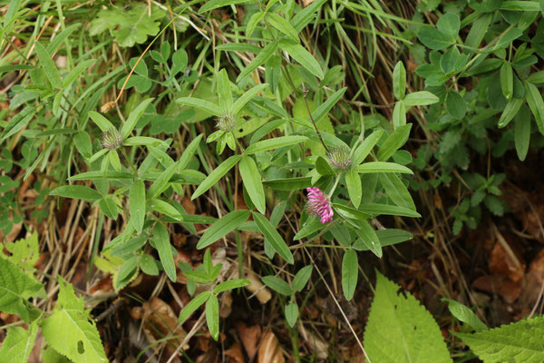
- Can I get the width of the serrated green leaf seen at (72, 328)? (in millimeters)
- A grasp on the serrated green leaf seen at (72, 328) requires a jaw opening of about 42 millimetres.
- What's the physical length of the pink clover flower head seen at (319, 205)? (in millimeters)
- The actual length of the pink clover flower head seen at (319, 205) is close to 26 millimetres.
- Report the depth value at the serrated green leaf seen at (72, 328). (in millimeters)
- The distance between the lens and the serrated green leaf seen at (72, 328) is 601 millimetres.
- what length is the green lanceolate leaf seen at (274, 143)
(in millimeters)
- Physically, the green lanceolate leaf seen at (274, 143) is about 43 millimetres in length.
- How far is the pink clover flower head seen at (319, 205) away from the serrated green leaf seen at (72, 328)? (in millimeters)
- The 3D distance between the pink clover flower head seen at (319, 205) and the serrated green leaf seen at (72, 328) comes to 248 millimetres.
